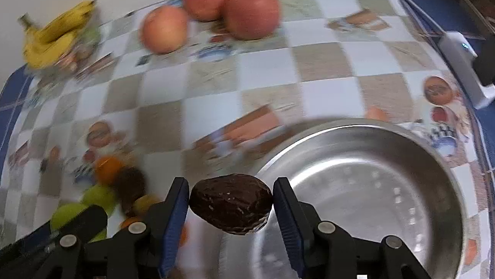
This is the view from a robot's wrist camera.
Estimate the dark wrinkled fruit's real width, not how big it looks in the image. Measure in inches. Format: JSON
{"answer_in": 1.7}
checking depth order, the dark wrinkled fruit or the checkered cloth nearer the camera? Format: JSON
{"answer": "dark wrinkled fruit"}
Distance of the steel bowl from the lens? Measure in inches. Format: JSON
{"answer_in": 7.1}
